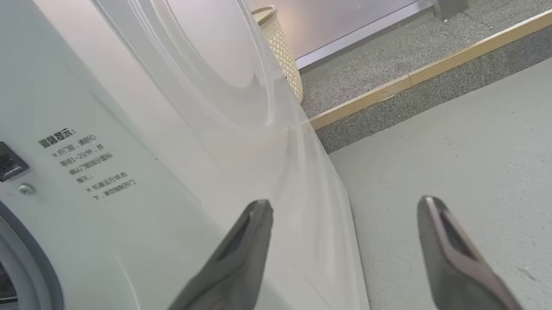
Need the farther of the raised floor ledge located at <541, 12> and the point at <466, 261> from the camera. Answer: In terms of distance to the camera, between the raised floor ledge located at <541, 12> and the point at <466, 261> the larger belongs to the raised floor ledge located at <541, 12>.
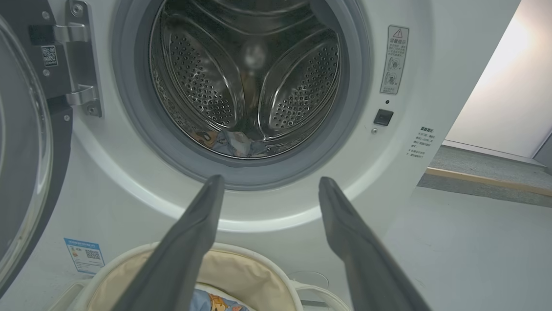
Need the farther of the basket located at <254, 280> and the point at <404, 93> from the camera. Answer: In terms of distance to the camera, between the basket located at <254, 280> and the point at <404, 93> the larger belongs to the basket located at <254, 280>.
